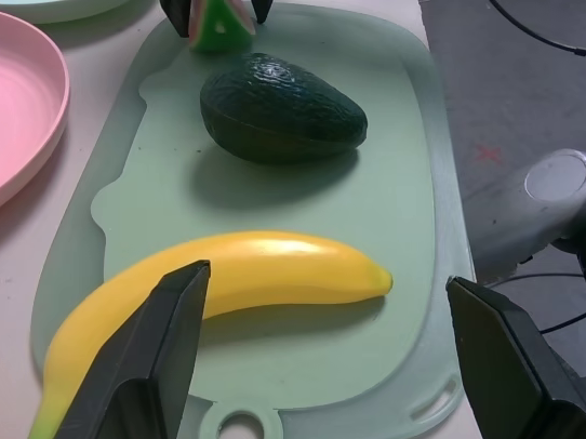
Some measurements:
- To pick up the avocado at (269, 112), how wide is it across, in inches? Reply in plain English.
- From the image, the width of the avocado at (269, 112) is estimated at 2.0 inches.
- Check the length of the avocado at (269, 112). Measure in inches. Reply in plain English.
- End to end, the avocado at (269, 112) spans about 3.5 inches.
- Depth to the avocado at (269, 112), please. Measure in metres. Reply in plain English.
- Relative to the camera, the avocado at (269, 112) sits at a depth of 0.213 metres.
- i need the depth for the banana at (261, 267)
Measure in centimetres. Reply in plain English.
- The distance between the lens and the banana at (261, 267) is 18.2 centimetres.
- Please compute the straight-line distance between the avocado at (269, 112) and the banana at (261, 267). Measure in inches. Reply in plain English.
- A straight line from the avocado at (269, 112) to the banana at (261, 267) would be 3.3 inches long.
